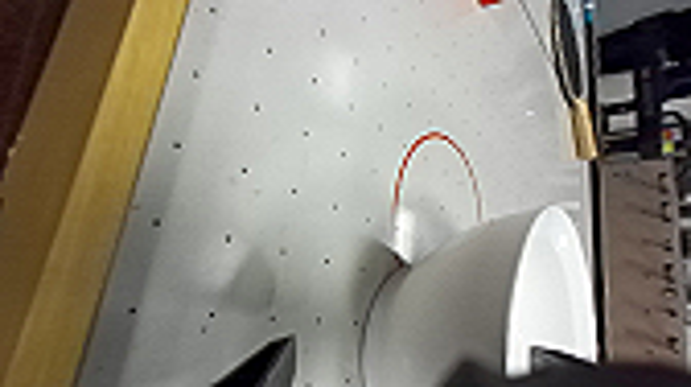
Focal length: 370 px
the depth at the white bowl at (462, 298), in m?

roughly 0.137 metres

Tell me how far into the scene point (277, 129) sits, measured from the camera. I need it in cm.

roughly 15.1 centimetres

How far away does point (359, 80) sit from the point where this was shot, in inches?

roughly 7.6 inches

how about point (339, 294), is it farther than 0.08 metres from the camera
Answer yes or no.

yes

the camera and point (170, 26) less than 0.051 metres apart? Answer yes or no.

no

